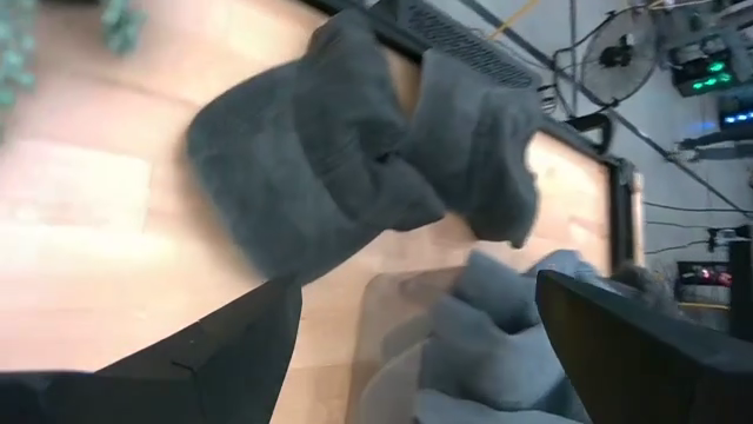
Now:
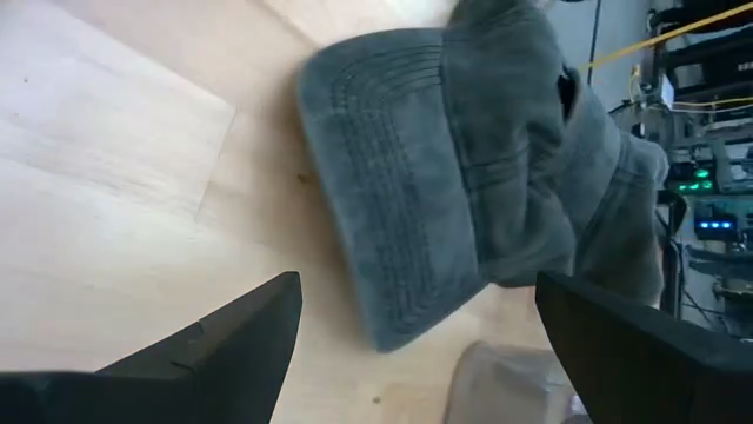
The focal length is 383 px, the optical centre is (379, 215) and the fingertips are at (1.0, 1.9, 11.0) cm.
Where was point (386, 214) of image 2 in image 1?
[252, 208]
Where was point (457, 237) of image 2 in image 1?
[315, 210]
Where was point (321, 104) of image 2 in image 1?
[200, 148]
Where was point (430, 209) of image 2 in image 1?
[287, 196]
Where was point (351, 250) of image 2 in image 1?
[234, 234]
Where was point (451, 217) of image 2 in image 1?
[307, 198]
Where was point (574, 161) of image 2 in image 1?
[431, 129]
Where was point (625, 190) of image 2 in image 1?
[486, 138]
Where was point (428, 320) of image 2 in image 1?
[321, 266]
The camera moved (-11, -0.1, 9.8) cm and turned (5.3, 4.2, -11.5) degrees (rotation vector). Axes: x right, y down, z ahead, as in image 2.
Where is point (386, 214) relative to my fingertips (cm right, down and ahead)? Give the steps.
Match in image 1: (252, 208)
Lens distortion: small
Without the rotation = (252, 208) rotated by (-5.3, -4.2, 11.5) degrees = (221, 215)
Shift in x = 221 - 386 = -165 px
Pixels from centre = 221 - 379 = -158 px
Depth = (focal length × move right - pixels from centre × move ahead) / shift = (383 × (-11) - (-158) × 9.8) / (-165) = (-4213 - (-1548.4)) / (-165) = -2664.6 / (-165) = 16.1 cm
Right of the camera = (x - centre x) × depth / focal length = (386 - 379) × 16.1 / 383 = 0.3 cm
Down from the camera = (y - centre y) × depth / focal length = (214 - 215) × 16.1 / 383 = 0.0 cm
From the fingertips = (right, down, depth) - fingertips = (0.3, 0.0, 16.1) - (1.0, 1.9, 11.0) = (-0.7, -1.9, 5.1) cm
If I closed now, would that point be between the fingertips? no
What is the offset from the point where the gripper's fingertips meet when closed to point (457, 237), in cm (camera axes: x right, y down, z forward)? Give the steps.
Match in image 1: (315, 210)
Lens distortion: small
Without the rotation = (315, 210) rotated by (-5.3, -4.2, 11.5) degrees = (285, 230)
Shift in x = 285 - 457 = -172 px
Pixels from centre = 285 - 379 = -94 px
Depth = (focal length × move right - pixels from centre × move ahead) / shift = (383 × (-11) - (-94) × 9.8) / (-172) = (-4213 - (-921.2)) / (-172) = -3291.8 / (-172) = 19.1 cm
Right of the camera = (x - centre x) × depth / focal length = (457 - 379) × 19.1 / 383 = 3.9 cm
Down from the camera = (y - centre y) × depth / focal length = (237 - 215) × 19.1 / 383 = 1.1 cm
From the fingertips = (right, down, depth) - fingertips = (3.9, 1.1, 19.1) - (1.0, 1.9, 11.0) = (2.9, -0.8, 8.1) cm
If I closed now, would that point be between the fingertips? no
